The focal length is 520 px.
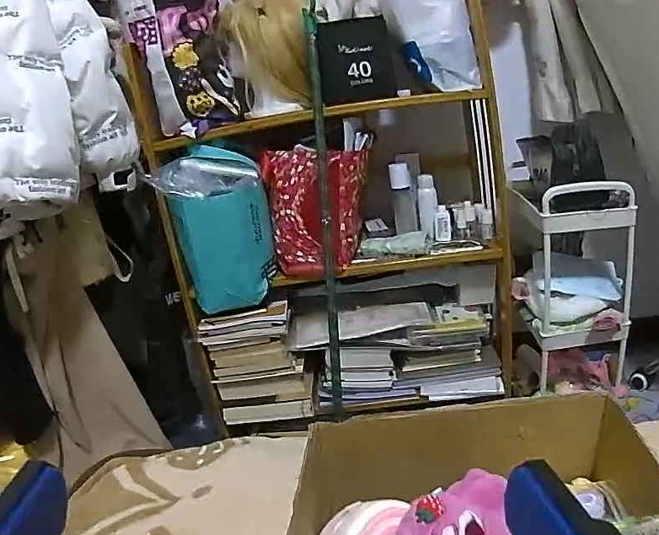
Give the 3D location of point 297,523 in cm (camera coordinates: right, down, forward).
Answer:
(-1.8, 16.0, 29.7)

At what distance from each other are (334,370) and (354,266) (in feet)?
0.70

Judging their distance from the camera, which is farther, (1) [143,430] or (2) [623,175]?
(2) [623,175]

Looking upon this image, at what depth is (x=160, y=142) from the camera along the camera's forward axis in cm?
98.0

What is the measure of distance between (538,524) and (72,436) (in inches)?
45.45

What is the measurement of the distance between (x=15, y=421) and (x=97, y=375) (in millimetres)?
209

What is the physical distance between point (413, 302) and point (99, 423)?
757mm

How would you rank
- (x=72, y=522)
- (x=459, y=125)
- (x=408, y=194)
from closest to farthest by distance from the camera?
(x=72, y=522) < (x=408, y=194) < (x=459, y=125)

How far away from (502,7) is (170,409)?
1.28 metres

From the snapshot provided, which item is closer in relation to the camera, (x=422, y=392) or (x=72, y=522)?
(x=72, y=522)

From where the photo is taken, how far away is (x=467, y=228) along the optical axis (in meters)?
1.12

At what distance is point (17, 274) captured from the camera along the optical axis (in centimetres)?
87.2

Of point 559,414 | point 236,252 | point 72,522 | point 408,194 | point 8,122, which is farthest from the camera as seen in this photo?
point 408,194

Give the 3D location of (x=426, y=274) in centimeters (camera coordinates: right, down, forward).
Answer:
(21.4, 1.3, 113.1)

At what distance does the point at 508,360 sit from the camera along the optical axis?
3.658ft

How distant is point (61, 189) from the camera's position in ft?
2.39

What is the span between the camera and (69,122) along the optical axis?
0.73 metres

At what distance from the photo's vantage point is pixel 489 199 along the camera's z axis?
3.699ft

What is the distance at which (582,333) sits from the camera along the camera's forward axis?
2.993 feet

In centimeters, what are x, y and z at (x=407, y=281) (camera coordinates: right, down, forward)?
(17.1, 3.0, 113.5)

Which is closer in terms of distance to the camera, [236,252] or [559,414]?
[559,414]

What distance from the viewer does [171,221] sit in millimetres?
1004

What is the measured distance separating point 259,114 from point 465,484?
884 millimetres
